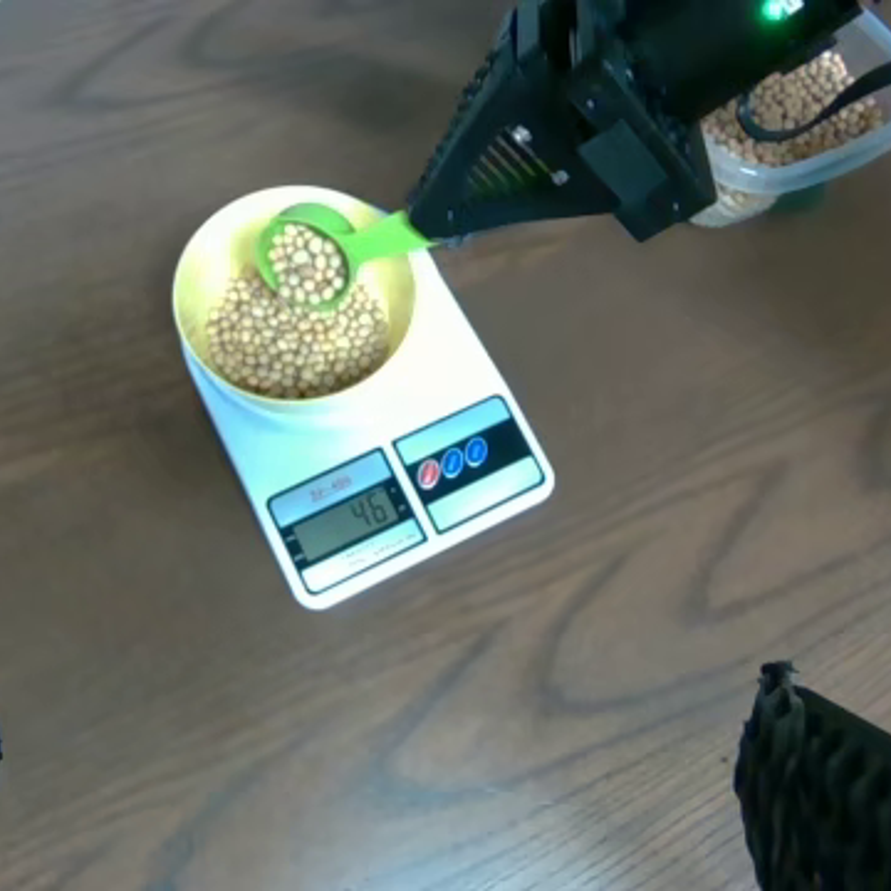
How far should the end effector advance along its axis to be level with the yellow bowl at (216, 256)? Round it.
13 inches
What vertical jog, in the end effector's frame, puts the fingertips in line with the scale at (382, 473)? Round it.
down by 5 inches
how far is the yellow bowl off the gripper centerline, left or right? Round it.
left by 3 inches
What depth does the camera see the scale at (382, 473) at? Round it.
17 inches
